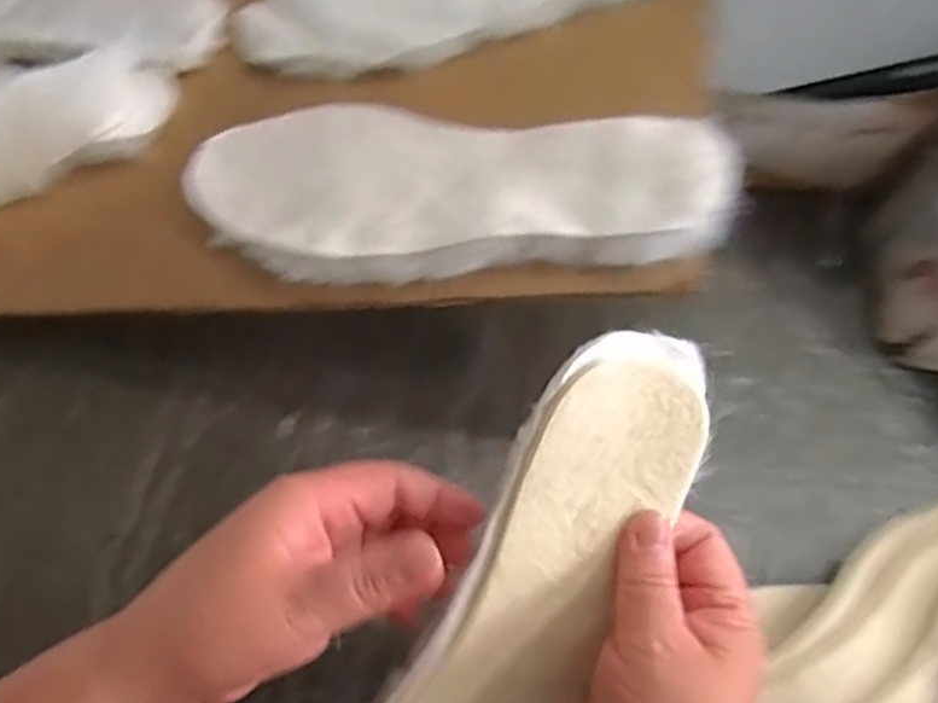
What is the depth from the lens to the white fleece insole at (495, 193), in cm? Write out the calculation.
Opposite edges: (182, 193), (741, 193)
Physical span across the view ≈ 28.4 cm
Span in pixels = 741 − 182 = 559 px
Focal length ≈ 790 px
Distance = focal length × physical span ÷ span in pixels = 790 × 28.4 ÷ 559 = 40.1 cm
